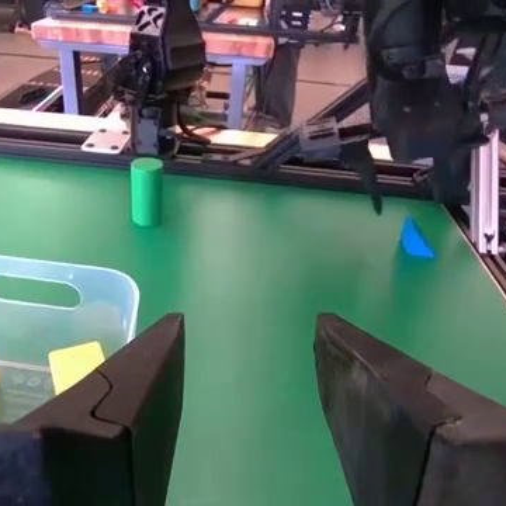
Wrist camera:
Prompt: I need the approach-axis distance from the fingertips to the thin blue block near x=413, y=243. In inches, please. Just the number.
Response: 12.7

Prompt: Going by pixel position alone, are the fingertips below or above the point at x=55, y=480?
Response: above

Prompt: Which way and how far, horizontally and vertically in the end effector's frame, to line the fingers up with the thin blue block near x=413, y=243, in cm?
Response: 18.4 right / 8.3 down

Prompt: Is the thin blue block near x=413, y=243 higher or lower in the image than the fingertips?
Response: higher

